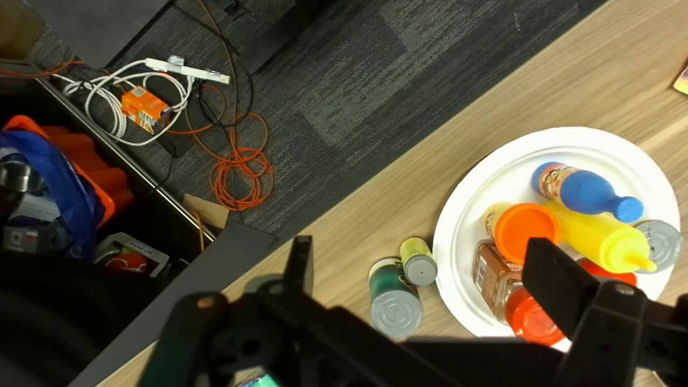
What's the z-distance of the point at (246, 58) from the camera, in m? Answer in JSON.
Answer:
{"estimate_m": 1.30}
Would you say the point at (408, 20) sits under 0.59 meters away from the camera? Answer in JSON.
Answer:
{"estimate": false}
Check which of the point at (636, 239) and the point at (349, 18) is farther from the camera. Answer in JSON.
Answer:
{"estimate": "point at (349, 18)"}
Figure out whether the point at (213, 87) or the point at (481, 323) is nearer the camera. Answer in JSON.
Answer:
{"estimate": "point at (481, 323)"}
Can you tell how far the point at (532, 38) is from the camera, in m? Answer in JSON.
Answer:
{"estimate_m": 1.30}
